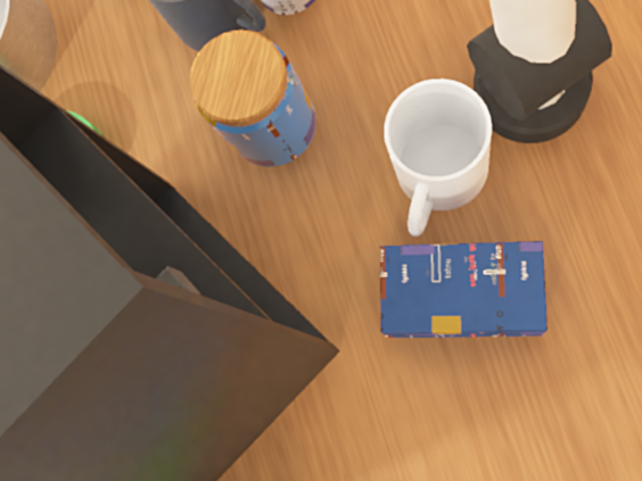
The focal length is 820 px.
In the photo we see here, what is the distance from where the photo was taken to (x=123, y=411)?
1.264 feet

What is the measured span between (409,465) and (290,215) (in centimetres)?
25.1

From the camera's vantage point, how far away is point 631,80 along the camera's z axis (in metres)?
0.742

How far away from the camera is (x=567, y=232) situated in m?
0.728

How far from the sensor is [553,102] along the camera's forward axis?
0.715 meters

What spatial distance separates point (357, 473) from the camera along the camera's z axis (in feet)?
2.370

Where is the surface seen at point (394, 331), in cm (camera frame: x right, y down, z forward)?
(6.0, 7.4, 67.3)

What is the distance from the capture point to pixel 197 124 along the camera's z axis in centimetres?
81.0

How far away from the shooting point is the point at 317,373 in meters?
0.735

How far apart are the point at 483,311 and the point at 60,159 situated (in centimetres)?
34.3

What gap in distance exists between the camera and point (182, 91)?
2.687 ft

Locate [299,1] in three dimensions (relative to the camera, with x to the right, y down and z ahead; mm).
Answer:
(-20, -229, 789)

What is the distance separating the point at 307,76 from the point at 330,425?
331mm

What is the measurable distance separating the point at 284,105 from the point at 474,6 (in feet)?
0.763

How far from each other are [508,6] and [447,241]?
0.237 metres

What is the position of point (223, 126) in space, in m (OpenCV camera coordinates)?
(-0.081, -0.094, 0.683)

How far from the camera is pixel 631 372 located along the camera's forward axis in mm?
697
